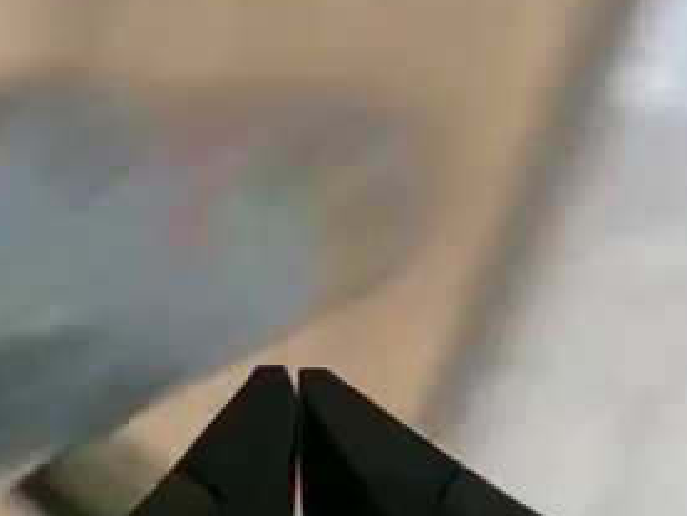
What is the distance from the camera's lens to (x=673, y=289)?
203 mm

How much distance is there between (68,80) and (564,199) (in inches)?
5.46

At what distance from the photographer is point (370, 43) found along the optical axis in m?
0.180

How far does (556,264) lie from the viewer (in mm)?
215

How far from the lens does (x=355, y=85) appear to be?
7.20 inches

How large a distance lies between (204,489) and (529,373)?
6.53 inches

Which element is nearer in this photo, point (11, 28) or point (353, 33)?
point (353, 33)

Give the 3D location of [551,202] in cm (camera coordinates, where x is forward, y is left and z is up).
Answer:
(21.3, -5.1, 1.4)

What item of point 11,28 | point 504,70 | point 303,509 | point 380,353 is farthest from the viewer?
point 11,28

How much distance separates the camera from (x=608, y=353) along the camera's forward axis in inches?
8.37

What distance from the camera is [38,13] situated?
8.84 inches

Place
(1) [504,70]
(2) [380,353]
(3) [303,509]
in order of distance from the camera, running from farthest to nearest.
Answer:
(2) [380,353], (1) [504,70], (3) [303,509]

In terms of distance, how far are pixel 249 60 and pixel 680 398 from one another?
13.1 centimetres

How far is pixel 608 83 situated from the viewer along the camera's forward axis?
0.202 meters

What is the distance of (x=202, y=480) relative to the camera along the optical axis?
0.071 meters

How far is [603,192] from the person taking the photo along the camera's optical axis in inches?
8.14

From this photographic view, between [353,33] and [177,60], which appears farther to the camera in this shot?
[177,60]

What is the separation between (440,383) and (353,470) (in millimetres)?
115

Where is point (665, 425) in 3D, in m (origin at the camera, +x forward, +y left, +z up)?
(0.209, -0.077, -0.041)

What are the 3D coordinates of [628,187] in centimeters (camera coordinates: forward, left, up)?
(20.4, -6.6, 1.7)

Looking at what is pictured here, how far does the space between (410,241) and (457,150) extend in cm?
2.3

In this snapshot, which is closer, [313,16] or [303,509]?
[303,509]

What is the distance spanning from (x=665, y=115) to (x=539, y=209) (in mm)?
36
